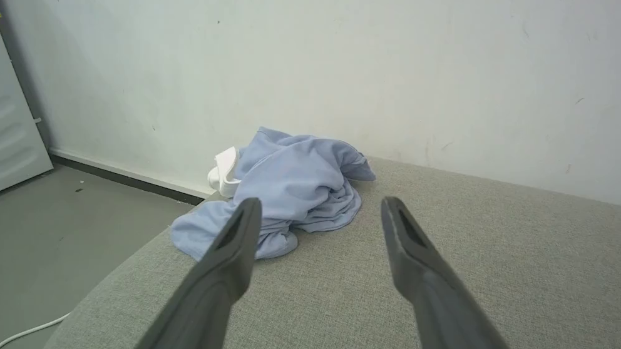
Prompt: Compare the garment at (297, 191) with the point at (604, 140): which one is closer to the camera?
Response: The garment at (297, 191) sits closer.

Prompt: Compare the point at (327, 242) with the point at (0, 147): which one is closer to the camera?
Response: The point at (327, 242) sits closer.

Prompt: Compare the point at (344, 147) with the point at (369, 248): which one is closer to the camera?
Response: The point at (369, 248) sits closer.

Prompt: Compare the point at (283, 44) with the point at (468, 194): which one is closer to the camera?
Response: The point at (468, 194) sits closer.

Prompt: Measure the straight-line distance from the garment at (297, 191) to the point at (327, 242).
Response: I'd say 2.7 inches.

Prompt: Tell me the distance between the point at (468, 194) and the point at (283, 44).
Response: Somewhere around 19.6 inches.

